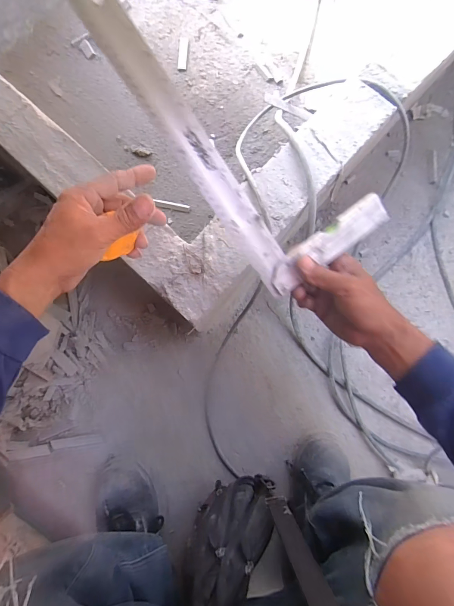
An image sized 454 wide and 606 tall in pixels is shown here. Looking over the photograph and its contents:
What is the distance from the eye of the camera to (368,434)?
641 millimetres

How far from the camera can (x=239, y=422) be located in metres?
0.654

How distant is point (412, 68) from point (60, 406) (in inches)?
36.97

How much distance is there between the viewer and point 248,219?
14.32 inches

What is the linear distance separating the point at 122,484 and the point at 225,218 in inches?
19.79

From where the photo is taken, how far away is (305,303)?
0.398 meters

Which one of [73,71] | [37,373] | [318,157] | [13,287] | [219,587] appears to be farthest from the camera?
[73,71]

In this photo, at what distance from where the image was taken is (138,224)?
1.050 ft

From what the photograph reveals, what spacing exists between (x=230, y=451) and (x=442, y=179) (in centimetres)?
74.7

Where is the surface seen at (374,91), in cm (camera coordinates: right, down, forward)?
(25.2, -36.2, 54.5)

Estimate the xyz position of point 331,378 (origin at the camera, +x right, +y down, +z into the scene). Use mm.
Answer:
(213, 154, 653)

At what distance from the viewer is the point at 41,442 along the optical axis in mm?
619

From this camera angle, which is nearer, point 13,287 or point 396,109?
point 13,287

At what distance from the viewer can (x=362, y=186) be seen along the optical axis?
71.6 cm

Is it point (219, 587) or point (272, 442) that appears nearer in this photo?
point (219, 587)

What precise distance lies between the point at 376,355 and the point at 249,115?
24.60 inches

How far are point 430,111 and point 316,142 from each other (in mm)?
430

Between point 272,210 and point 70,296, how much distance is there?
439mm

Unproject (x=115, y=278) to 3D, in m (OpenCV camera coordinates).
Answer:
(-0.230, -0.051, 0.658)

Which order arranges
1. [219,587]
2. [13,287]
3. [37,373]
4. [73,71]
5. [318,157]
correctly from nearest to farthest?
1. [13,287]
2. [219,587]
3. [318,157]
4. [37,373]
5. [73,71]

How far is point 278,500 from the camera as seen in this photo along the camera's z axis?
0.424 metres

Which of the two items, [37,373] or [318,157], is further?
[37,373]

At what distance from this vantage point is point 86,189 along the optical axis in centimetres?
32.2
